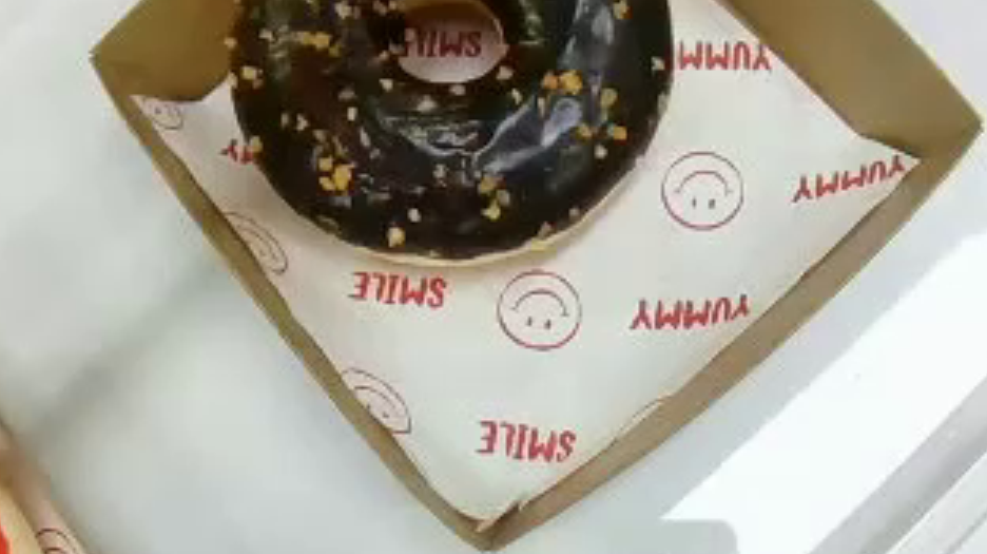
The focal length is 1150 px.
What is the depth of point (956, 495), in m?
0.201
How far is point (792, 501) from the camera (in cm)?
22.2
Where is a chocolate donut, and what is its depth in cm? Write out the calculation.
Position in the image: (485, 166)
Edges: (232, 52), (669, 52)
Apparent size = 669 − 232 = 437 px
Real size ≈ 8.9 cm
Distance from the camera = focal length × real size / apparent size = 1150 × 8.9 / 437 = 23.4 cm
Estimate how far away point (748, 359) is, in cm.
22.5
